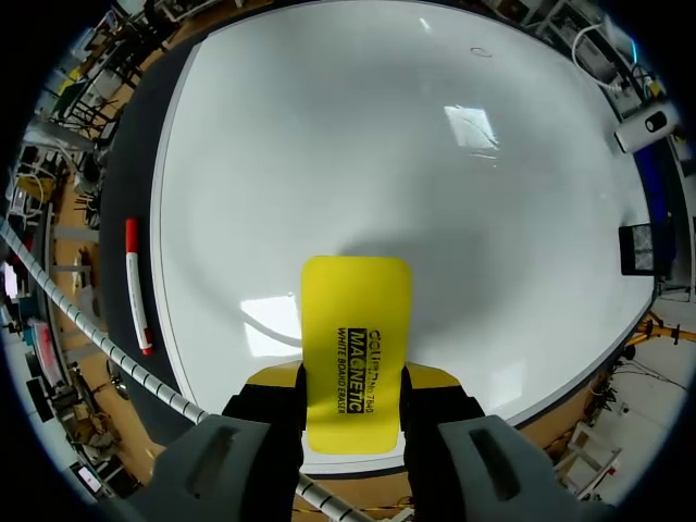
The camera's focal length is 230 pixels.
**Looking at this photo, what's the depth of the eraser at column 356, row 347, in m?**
around 0.092 m

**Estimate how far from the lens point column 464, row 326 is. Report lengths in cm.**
around 15.3 cm

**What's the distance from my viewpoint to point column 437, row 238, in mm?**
around 154 mm

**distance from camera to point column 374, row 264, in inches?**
around 3.8 in

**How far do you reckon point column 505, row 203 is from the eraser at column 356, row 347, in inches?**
around 6.4 in

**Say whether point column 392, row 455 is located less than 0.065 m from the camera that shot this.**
no

